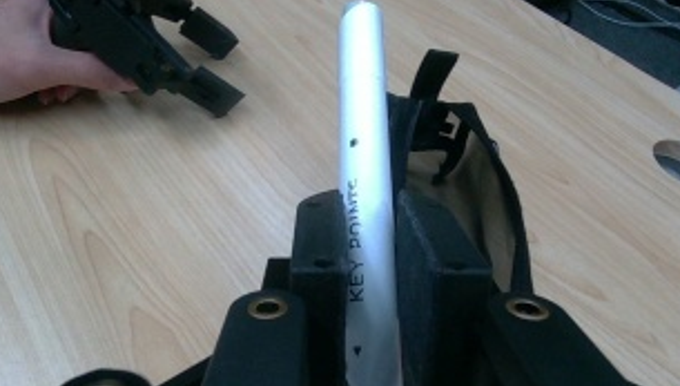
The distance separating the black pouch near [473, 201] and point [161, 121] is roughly 22 cm.
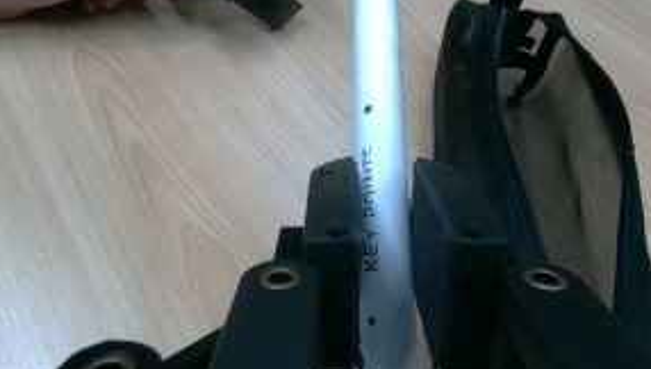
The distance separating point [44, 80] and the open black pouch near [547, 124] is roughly 29 cm.
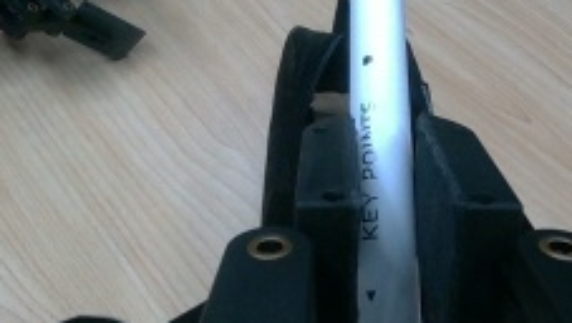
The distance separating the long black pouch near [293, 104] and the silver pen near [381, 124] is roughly 12 cm.
